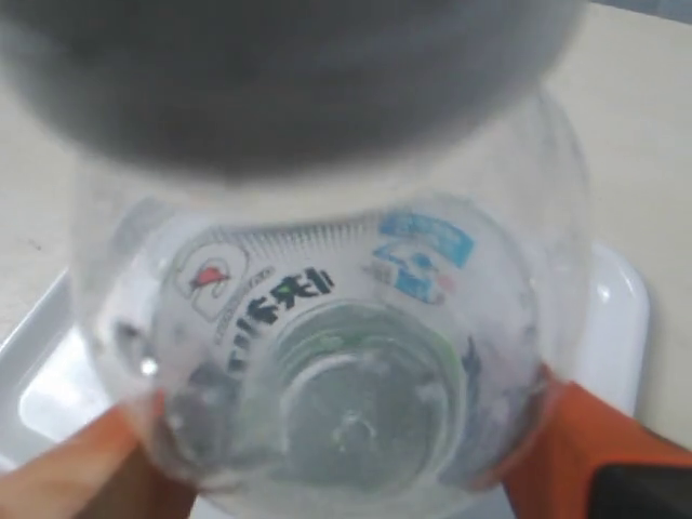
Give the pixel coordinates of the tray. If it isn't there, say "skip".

(619, 314)

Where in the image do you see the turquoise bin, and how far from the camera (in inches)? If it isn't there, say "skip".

skip

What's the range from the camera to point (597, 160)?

10.8 inches.

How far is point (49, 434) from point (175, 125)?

6.7 inches.

